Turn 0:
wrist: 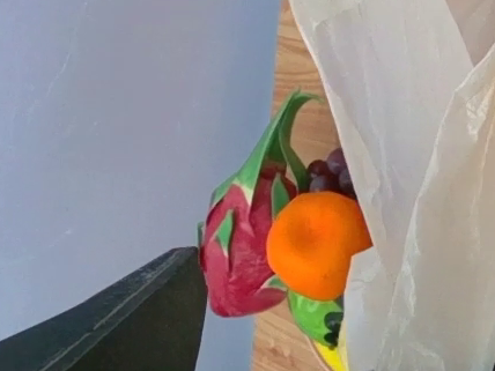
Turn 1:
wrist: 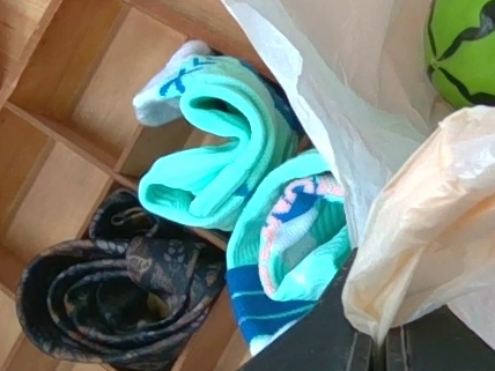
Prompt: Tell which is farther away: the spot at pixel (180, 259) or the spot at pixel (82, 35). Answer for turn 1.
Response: the spot at pixel (82, 35)

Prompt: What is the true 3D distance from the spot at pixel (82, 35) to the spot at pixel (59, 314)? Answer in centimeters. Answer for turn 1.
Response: around 16 centimetres

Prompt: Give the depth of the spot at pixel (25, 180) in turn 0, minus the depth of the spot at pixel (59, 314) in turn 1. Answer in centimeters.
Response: 32 centimetres

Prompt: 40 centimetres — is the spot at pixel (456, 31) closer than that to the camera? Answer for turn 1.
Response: yes

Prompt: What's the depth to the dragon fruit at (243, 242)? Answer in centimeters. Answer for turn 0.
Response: around 58 centimetres

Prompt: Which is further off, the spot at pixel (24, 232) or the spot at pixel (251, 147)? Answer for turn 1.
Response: the spot at pixel (24, 232)

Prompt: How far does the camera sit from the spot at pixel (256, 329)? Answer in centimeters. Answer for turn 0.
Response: around 77 centimetres

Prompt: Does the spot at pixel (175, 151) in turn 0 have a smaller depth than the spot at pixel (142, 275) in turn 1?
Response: no

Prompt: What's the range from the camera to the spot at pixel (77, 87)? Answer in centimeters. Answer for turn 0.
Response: around 71 centimetres

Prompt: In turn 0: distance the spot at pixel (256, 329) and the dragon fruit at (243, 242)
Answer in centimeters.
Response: around 22 centimetres

